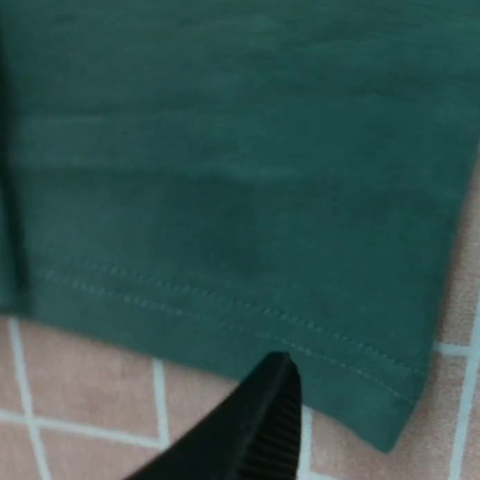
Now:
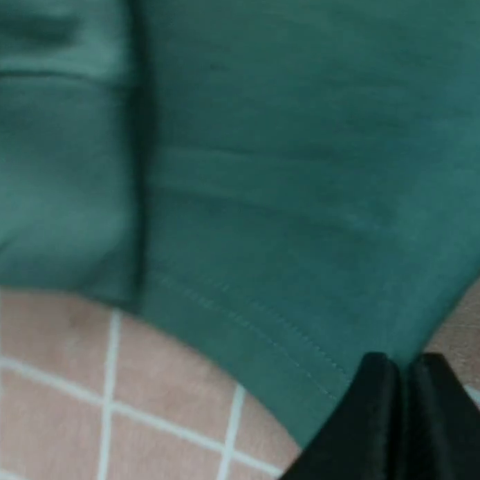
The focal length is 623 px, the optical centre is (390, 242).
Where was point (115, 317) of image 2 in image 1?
[13, 325]
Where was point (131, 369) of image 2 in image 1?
[43, 379]
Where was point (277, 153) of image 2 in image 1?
[132, 118]
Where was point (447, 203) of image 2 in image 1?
[327, 141]
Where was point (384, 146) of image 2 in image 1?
[246, 90]
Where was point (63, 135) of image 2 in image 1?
out of view
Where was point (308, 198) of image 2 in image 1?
[179, 163]
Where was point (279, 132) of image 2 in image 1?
[127, 95]
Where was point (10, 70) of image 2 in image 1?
out of view
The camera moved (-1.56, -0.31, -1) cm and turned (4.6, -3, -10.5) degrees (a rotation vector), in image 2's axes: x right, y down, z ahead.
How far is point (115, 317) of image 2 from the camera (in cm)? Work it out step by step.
Same point in image 1: (13, 325)
Lens distortion: small
Corrected for the turn = (13, 325) rotated by (-4.6, 3, 10.5) degrees = (40, 307)
Parallax in x = 40 - 115 = -75 px
Pixels from centre = 40 - 390 = -350 px
Depth = (focal length · move right - pixels from centre · move ahead) / parallax = (623 · (-1.56) - (-350) · (-1)) / (-75) = (-971.88 - 350) / (-75) = -1321.88 / (-75) = 17.6 cm
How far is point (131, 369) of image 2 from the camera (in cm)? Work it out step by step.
Same point in image 1: (43, 379)
Lens distortion: small
Corrected for the turn = (43, 379) rotated by (-4.6, 3, 10.5) degrees = (56, 365)
Parallax in x = 56 - 131 = -75 px
Pixels from centre = 56 - 390 = -334 px
Depth = (focal length · move right - pixels from centre · move ahead) / parallax = (623 · (-1.56) - (-334) · (-1)) / (-75) = (-971.88 - 334) / (-75) = -1305.88 / (-75) = 17.4 cm
